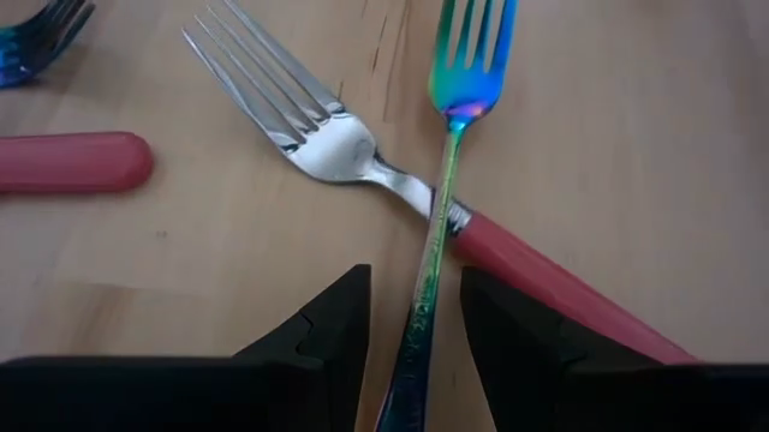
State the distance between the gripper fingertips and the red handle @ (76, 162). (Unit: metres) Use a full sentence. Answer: Measured from the fingertips, the red handle @ (76, 162) is 0.109 metres away.
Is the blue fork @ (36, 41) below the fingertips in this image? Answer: No.
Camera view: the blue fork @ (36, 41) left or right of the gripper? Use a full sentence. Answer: To grasp the blue fork @ (36, 41), the jaws have to slide left.
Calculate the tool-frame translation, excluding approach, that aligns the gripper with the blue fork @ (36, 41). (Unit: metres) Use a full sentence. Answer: Aligning the claw with the blue fork @ (36, 41) in the gripper's frame takes 0.128 metres left and 0.067 metres up.
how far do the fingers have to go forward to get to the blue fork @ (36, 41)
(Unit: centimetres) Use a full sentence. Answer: Only counting the approach direction, the blue fork @ (36, 41) is forward of the fingertip plane by 4.5 centimetres.
